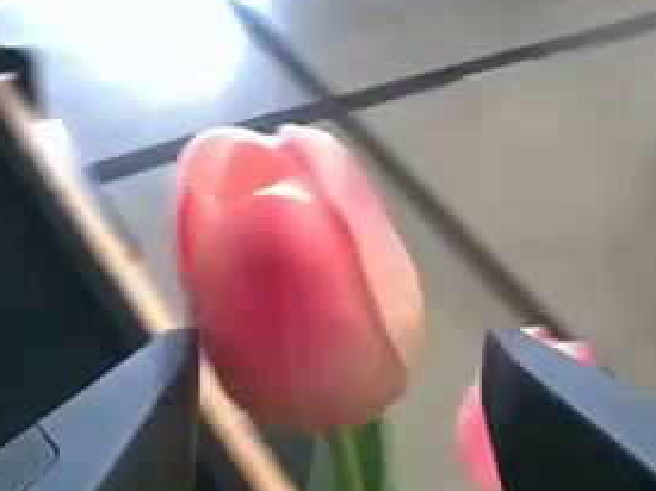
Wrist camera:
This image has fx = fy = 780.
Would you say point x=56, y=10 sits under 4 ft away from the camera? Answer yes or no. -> No.
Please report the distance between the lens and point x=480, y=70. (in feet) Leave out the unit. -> 8.0
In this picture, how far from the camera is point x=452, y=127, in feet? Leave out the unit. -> 7.3
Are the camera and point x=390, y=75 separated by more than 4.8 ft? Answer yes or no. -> Yes.
